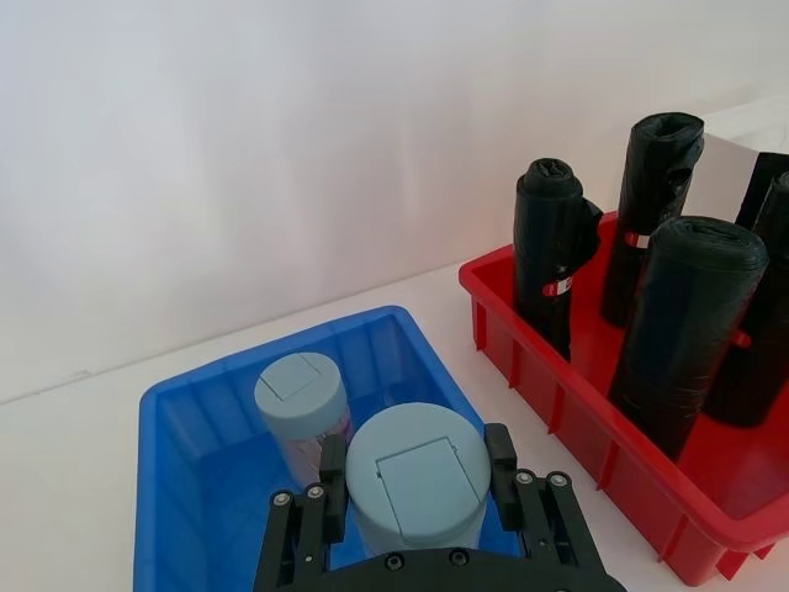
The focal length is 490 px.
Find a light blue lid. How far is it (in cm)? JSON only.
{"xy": [418, 474], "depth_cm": 16.4}
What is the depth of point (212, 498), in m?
0.305
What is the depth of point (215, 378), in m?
0.306
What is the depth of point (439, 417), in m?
0.177
